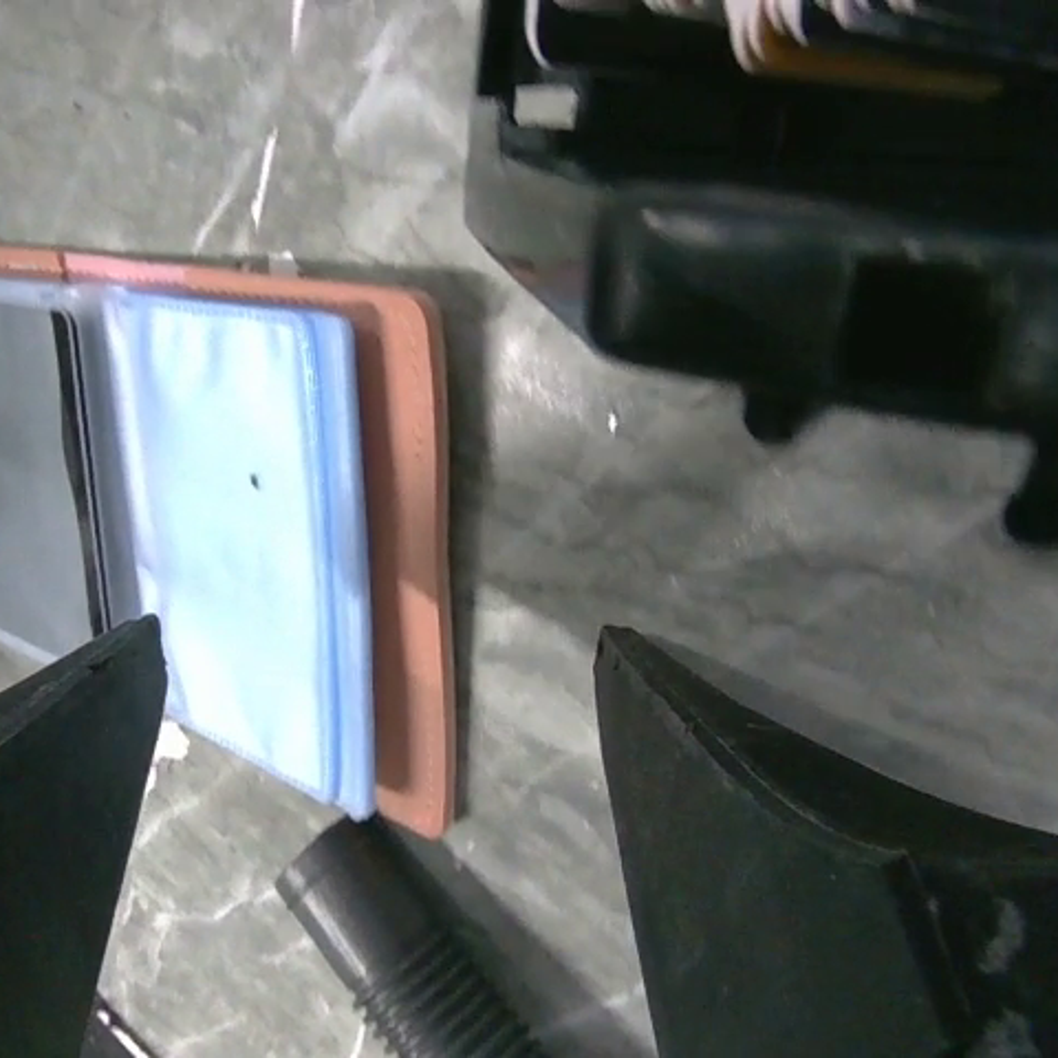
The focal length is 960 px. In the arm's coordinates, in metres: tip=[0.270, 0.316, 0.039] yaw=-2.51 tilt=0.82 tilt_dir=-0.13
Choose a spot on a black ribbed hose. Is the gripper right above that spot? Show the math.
Black ribbed hose: pixel (371, 913)
Where the gripper would land: (463, 595)
Gap right in the picture: about -0.009 m
Gap up in the picture: about -0.064 m
Picture right, in the arm's axes = (cos(yaw), sin(yaw)) = (cos(-2.51), sin(-2.51)) = (-0.807, -0.590)
Picture up, in the arm's axes = (-sin(yaw), cos(yaw)) = (0.590, -0.807)
Move = gap right * picture right + gap up * picture up = -0.009 * (-0.807, -0.590) + (-0.064) * (0.590, -0.807) = (-0.030, 0.057) m
Goal = tip + move = (0.270, 0.316) + (-0.030, 0.057) = (0.240, 0.373) m
Length of the move = sqrt((-0.030)^2 + 0.057^2) = 0.064 m
Lined up (within 0.02 m)? 0.064 >= 0.02, so no
